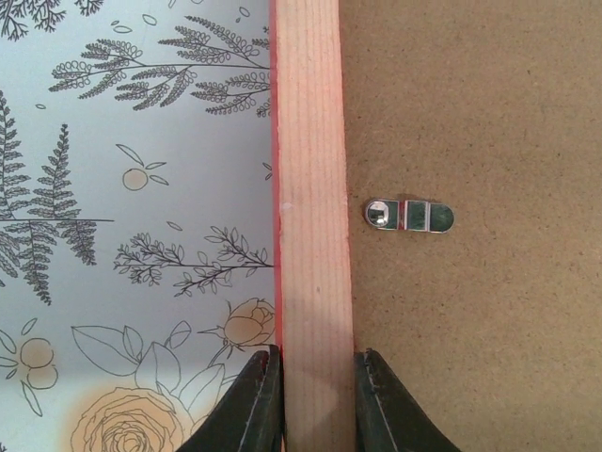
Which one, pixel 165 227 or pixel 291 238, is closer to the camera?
pixel 291 238

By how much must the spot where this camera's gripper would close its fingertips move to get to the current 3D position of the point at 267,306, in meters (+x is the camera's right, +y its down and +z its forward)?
(-0.016, -0.005, 0.052)

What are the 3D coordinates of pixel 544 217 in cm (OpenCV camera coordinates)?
(7.5, -0.2, 12.3)

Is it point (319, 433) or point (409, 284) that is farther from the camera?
point (409, 284)

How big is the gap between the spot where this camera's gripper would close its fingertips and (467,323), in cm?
5.1

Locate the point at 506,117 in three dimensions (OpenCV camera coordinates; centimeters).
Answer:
(6.4, -3.4, 12.5)

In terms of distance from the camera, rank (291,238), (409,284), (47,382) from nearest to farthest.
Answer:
(291,238) → (409,284) → (47,382)

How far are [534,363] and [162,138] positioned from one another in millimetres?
141

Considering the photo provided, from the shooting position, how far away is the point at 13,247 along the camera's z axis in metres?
0.138

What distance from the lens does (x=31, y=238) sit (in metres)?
0.139

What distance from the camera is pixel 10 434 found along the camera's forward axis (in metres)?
0.135

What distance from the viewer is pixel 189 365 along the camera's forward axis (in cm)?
14.3

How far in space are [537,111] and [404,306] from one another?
0.075 metres

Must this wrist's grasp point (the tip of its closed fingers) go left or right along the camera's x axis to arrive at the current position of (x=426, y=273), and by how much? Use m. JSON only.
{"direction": "right", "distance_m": 0.033}

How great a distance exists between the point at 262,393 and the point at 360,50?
0.103 metres

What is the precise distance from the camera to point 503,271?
0.120m

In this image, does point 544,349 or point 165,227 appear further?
point 165,227

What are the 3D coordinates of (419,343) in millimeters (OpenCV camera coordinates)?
(34, 34, 116)

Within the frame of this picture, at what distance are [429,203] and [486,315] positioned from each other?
0.037 metres

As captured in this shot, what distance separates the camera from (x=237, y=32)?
0.150m

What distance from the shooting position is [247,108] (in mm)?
149

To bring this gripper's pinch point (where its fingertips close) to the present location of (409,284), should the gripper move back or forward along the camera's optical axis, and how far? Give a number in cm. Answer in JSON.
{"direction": "forward", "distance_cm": 2.2}

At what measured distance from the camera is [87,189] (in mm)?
142

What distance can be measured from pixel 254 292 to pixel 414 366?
0.060 meters

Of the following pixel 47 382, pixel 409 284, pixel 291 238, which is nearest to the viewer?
pixel 291 238

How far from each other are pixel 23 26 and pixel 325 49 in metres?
0.120

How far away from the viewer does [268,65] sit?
0.495 feet
